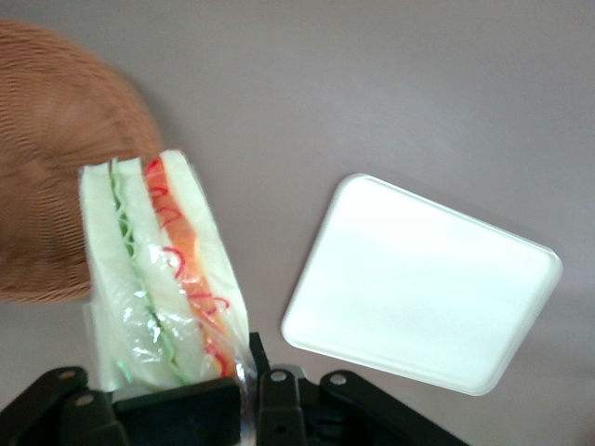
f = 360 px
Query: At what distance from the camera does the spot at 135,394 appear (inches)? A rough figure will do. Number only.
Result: 4
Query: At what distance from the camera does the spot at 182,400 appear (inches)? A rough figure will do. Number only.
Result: 4
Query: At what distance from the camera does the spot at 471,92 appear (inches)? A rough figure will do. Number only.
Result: 19
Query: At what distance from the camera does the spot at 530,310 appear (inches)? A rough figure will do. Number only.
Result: 23
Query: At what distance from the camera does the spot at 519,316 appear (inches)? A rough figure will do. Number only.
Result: 23
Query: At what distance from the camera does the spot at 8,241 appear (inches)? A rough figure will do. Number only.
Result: 17
